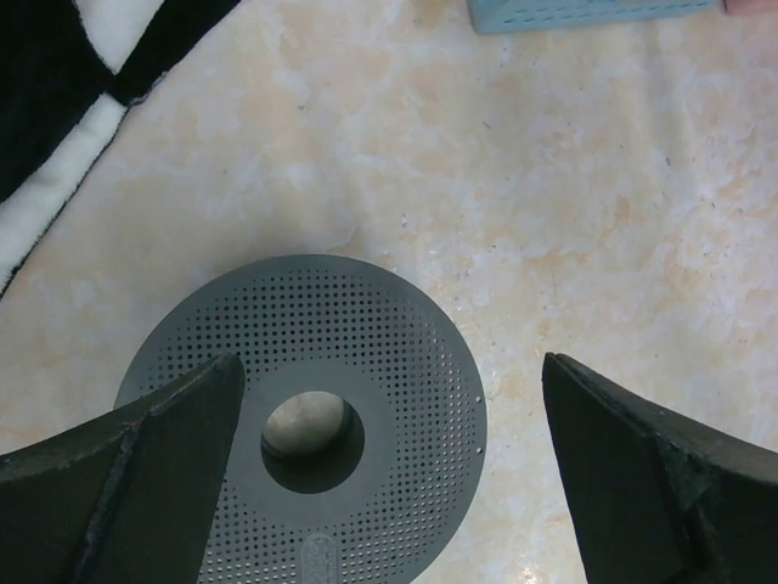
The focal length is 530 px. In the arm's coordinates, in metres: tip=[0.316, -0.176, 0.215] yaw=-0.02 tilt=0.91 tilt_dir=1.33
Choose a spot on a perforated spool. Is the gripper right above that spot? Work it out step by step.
Perforated spool: pixel (331, 327)
Spot straight below the gripper: (324, 330)
Gap right in the picture ≈ 0.004 m
Gap up in the picture ≈ 0.001 m
Picture right, in the arm's axes = (cos(yaw), sin(yaw)) = (cos(-0.02), sin(-0.02)) = (1.000, -0.020)
Picture up, in the arm's axes = (-sin(yaw), cos(yaw)) = (0.020, 1.000)
Move = gap right × picture right + gap up × picture up = 0.004 × (1.000, -0.020) + 0.001 × (0.020, 1.000) = (0.004, 0.001) m
New position = tip + move = (0.316, -0.176) + (0.004, 0.001) = (0.320, -0.175) m
Distance to move = √(0.004² + 0.001²) = 0.004 m
Lined up (within 0.02 m)? 0.004 < 0.02, so yes
